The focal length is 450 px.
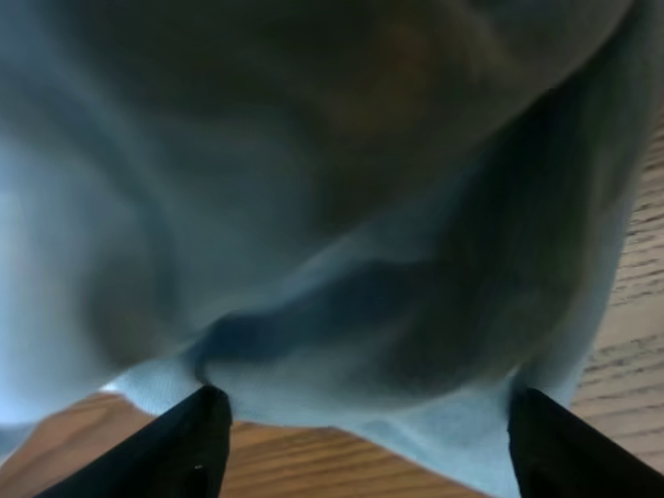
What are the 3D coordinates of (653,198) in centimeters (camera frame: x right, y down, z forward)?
(6.6, -1.0, 8.7)

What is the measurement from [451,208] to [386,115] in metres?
0.03

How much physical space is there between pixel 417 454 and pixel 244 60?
0.13 meters

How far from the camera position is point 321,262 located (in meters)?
0.11

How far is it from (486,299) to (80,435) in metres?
0.20

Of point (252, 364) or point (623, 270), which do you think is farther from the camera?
point (252, 364)

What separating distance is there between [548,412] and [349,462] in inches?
4.34

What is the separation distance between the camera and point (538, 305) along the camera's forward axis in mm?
104

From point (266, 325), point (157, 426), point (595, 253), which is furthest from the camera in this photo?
point (266, 325)

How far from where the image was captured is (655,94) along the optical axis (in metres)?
0.08

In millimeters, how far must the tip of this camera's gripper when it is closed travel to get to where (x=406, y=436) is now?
53

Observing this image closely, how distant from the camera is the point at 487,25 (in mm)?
76

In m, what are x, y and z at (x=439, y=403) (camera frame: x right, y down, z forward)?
(0.030, 0.043, 0.123)

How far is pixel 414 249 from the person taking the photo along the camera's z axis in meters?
0.11

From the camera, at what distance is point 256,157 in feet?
0.33

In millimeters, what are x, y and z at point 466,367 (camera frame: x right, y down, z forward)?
(35, 31, 115)

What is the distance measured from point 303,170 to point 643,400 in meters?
0.11

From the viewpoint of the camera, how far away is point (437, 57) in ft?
0.27

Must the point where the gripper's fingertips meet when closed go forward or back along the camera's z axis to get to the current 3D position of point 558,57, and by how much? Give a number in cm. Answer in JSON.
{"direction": "back", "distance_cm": 1.8}

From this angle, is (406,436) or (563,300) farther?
(406,436)

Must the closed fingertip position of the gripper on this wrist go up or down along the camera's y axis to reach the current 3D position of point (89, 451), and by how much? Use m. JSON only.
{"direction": "down", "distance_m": 0.063}

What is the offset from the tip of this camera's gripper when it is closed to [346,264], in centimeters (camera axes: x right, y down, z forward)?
(-0.4, -3.0, 1.8)

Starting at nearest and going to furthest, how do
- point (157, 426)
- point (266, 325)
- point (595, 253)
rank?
point (157, 426) < point (595, 253) < point (266, 325)

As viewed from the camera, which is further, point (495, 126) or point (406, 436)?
point (406, 436)

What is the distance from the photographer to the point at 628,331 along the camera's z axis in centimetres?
10.5

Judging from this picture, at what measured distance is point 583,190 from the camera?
8.9 cm

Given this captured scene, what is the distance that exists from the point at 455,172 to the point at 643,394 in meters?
0.08
